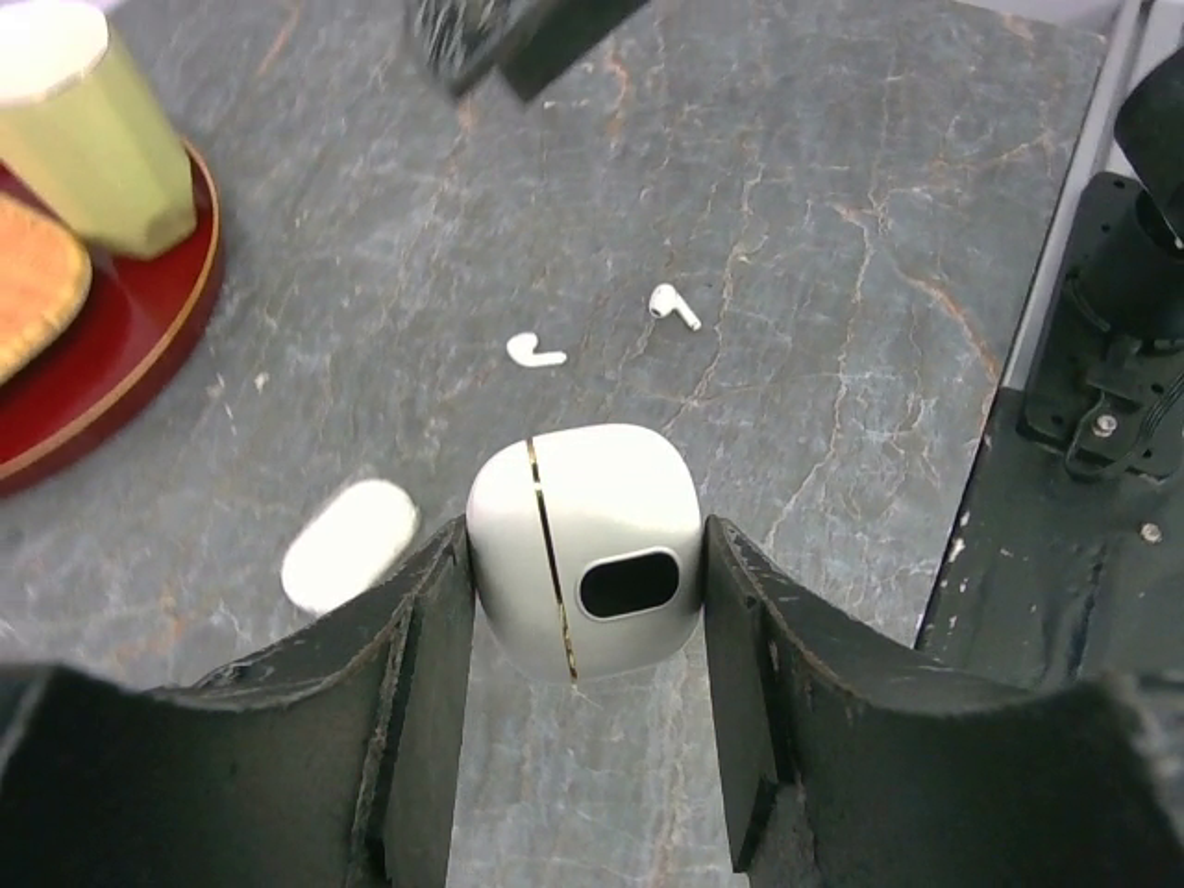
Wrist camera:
Q: The white charging case at column 585, row 526 — how wide is it in reality? (Unit: millimeters) Format: JSON
A: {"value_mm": 43}
Q: What depth would a depth sensor at the camera report for the white charging case at column 585, row 526? (Unit: millimeters) Format: JSON
A: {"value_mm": 129}
